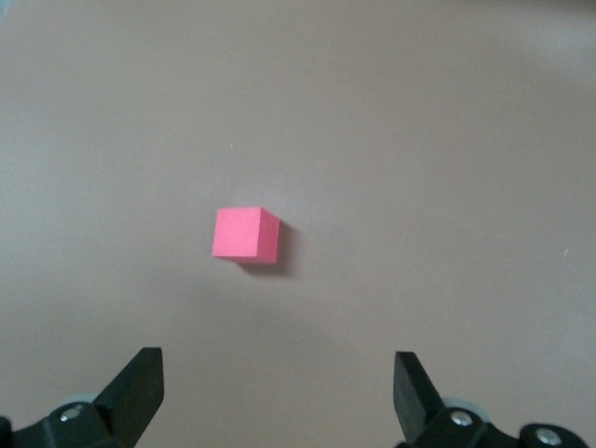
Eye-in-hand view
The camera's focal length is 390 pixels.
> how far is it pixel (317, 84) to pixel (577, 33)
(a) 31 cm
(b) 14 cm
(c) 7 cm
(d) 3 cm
a
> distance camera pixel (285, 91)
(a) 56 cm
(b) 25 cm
a
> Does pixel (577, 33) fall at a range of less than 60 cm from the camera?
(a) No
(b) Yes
b
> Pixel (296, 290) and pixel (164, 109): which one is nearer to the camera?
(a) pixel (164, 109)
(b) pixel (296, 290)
b
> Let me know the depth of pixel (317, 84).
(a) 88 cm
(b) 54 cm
b
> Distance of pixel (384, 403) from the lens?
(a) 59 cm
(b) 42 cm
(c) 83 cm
b
